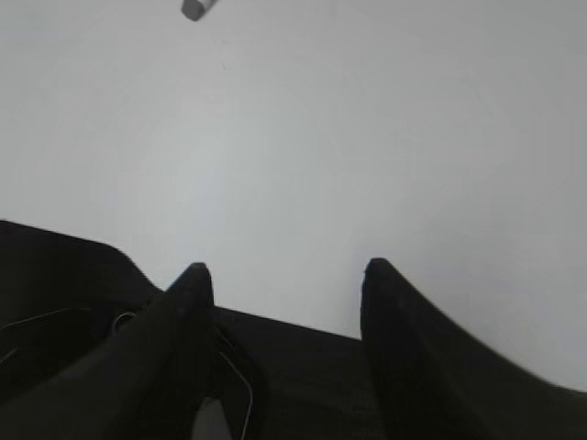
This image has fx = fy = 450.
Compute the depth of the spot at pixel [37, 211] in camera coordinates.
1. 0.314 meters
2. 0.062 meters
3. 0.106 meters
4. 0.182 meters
1.
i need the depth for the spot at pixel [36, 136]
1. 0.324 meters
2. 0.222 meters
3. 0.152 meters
1.
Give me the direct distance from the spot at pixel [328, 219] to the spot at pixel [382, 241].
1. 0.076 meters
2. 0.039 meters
2.
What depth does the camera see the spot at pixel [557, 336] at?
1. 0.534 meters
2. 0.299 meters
2.
